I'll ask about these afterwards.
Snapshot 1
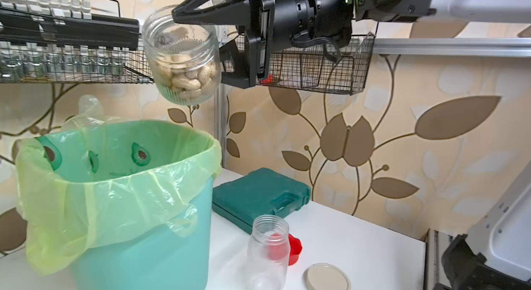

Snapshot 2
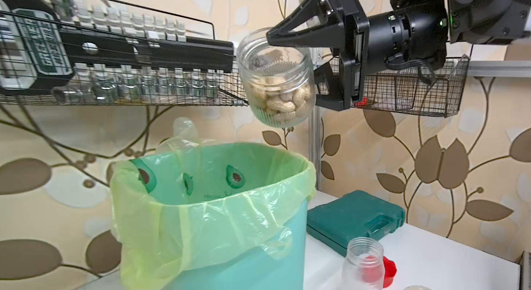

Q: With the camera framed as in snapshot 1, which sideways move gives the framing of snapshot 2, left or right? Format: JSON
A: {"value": "left"}
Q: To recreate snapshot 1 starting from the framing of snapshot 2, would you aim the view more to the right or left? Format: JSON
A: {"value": "right"}
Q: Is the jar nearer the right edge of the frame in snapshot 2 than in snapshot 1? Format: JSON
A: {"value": "yes"}
